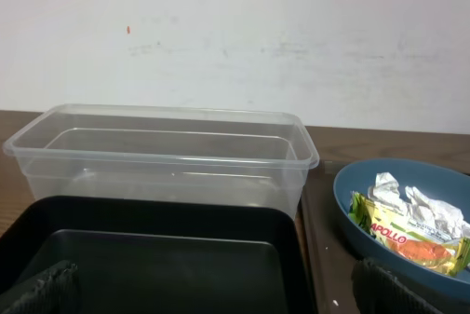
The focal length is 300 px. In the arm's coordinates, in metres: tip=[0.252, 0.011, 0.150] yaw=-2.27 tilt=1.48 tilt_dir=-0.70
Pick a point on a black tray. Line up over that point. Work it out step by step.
Black tray: at (191, 268)
Going straight down, the gripper lands: below the picture
Offset right in the picture ≈ -0.015 m
Offset up in the picture ≈ 0.138 m
Picture right, in the arm's axes = (cos(yaw), sin(yaw)) = (cos(-2.27), sin(-2.27)) = (-0.644, -0.765)
Picture up, in the arm's axes = (-sin(yaw), cos(yaw)) = (0.765, -0.644)
Move = offset right · picture right + offset up · picture up = -0.015 · (-0.644, -0.765) + 0.138 · (0.765, -0.644) = (0.115, -0.077) m
Target = tip + move = (0.252, 0.011) + (0.115, -0.077) = (0.367, -0.066) m
Length of the move = √(0.115² + (-0.077)²) = 0.138 m
Already lined up (within 0.02 m)? 0.138 ≥ 0.02, so no
